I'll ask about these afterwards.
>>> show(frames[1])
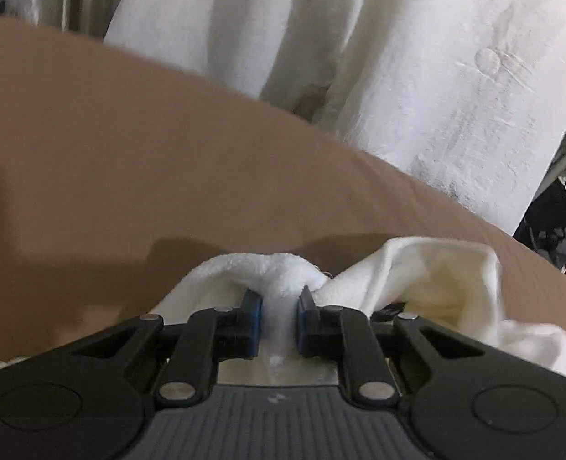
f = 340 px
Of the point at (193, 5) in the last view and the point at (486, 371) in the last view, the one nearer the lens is the point at (486, 371) in the last view.
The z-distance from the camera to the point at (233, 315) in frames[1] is 10.5 cm.
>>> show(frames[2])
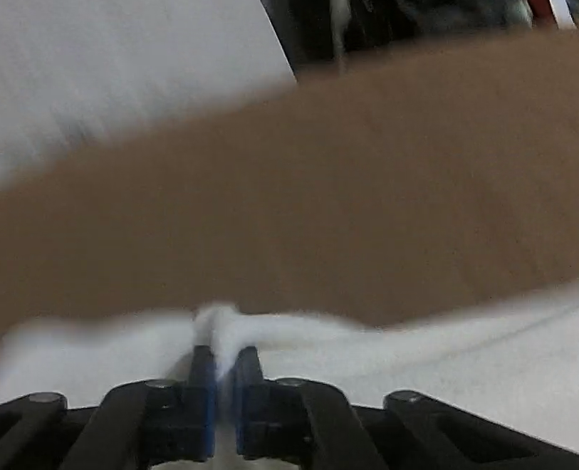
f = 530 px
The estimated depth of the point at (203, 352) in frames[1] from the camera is 7.8 cm.
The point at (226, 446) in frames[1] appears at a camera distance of 5.0 cm.
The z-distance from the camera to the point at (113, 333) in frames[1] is 8.6 cm.
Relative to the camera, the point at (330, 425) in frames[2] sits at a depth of 8.7 cm.
